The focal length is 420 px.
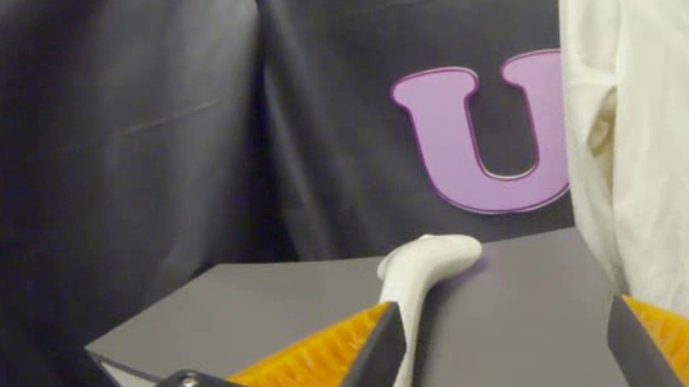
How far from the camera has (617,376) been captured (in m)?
0.185

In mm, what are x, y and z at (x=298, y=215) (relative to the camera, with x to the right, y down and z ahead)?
(-83, 46, 740)

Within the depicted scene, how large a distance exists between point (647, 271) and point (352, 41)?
590 millimetres

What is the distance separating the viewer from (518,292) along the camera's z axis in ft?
1.090

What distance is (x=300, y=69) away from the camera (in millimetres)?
687

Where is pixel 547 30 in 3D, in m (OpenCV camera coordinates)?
(0.301, -0.292, 0.547)

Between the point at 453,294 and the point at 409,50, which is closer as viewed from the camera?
the point at 453,294

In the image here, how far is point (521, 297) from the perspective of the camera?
32.2 cm

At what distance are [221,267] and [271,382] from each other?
0.544m

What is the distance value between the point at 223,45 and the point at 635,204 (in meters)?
0.655

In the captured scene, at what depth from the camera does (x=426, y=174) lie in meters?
0.712

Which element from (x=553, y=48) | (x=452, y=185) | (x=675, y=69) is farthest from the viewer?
(x=452, y=185)

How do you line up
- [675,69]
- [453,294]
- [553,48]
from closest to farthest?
[675,69] → [453,294] → [553,48]

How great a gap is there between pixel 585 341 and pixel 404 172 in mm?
515

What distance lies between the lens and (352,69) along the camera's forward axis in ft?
2.248

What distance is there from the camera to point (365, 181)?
725mm

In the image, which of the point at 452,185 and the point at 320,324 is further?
the point at 452,185

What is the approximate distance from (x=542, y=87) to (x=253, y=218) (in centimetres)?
53.3

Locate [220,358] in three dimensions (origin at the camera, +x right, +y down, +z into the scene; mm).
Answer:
(-123, 163, 334)

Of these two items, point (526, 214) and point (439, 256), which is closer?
point (439, 256)

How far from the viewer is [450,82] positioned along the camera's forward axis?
636 mm

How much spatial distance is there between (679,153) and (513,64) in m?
0.398

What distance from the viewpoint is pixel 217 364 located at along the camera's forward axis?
0.322 meters
